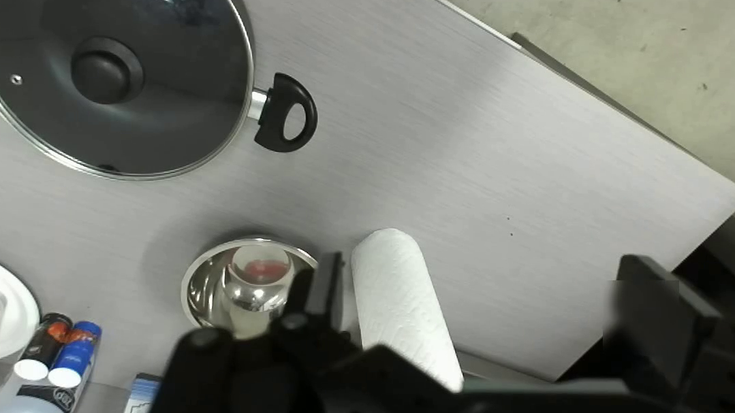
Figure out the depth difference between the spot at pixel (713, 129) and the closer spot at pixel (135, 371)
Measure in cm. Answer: 50.2
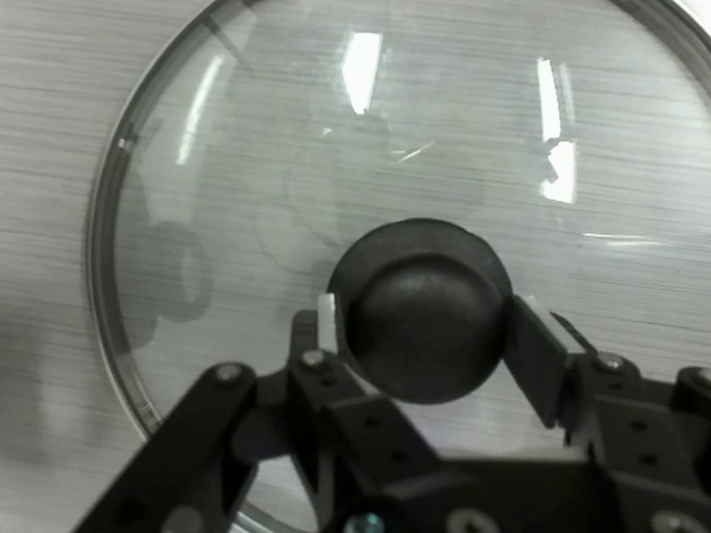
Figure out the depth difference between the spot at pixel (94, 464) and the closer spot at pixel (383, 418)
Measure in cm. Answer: 13.3
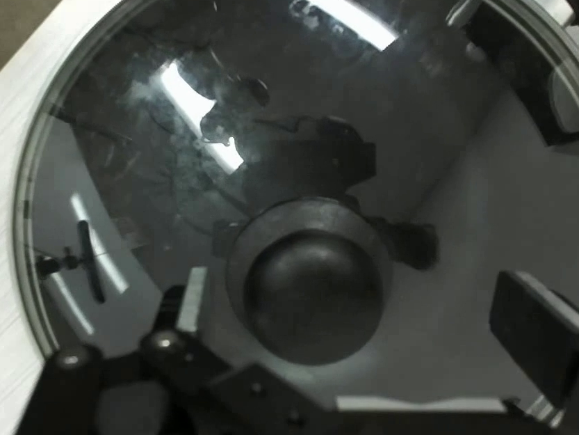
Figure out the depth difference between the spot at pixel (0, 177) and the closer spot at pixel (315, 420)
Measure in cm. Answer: 21.0
